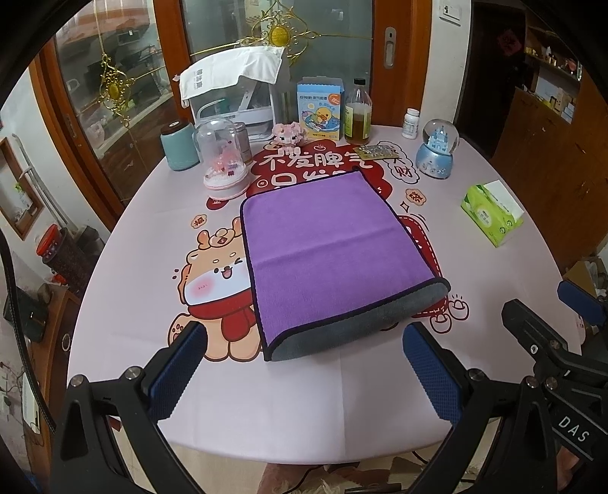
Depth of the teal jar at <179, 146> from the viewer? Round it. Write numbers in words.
Fifty-three centimetres
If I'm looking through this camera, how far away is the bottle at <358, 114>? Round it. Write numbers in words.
Fifty-three centimetres
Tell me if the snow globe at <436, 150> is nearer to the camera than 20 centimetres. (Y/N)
N
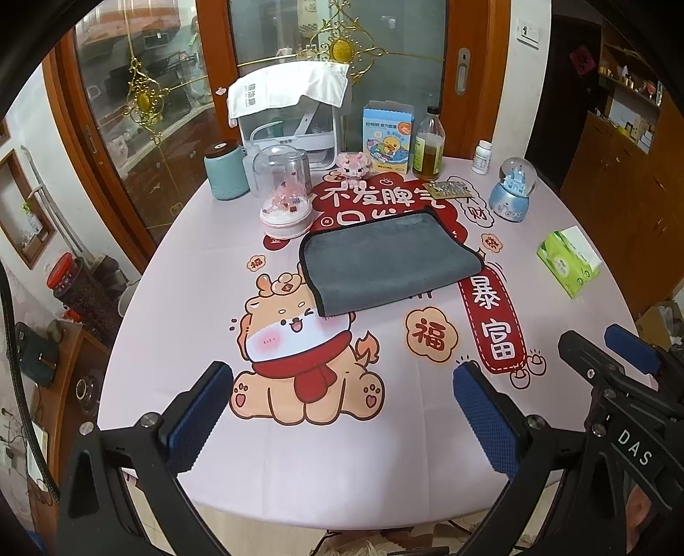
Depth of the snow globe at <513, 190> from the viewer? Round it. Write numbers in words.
Forty-seven centimetres
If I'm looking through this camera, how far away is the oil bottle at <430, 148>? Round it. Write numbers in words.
Fifty-five centimetres
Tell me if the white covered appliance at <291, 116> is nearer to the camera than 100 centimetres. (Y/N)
Y
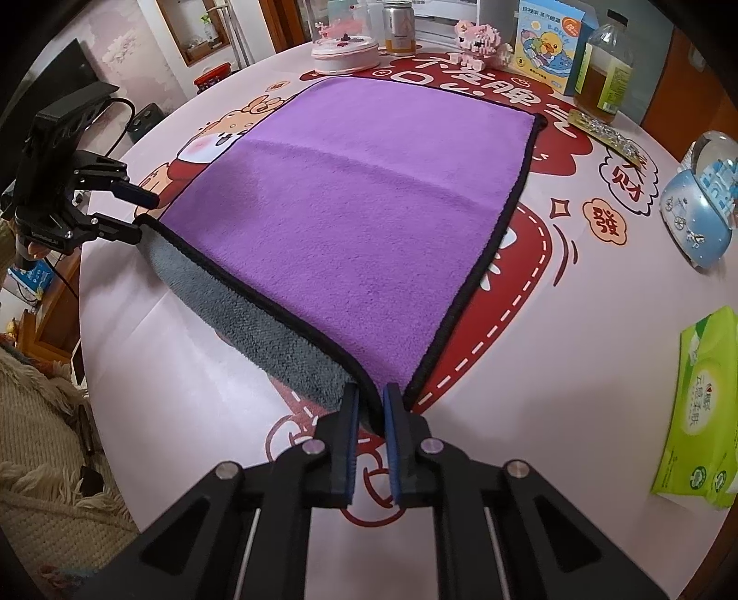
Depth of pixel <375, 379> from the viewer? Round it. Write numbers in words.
Fourteen centimetres
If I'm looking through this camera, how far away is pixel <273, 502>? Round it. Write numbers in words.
Five centimetres
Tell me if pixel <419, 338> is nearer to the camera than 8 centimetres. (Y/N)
N
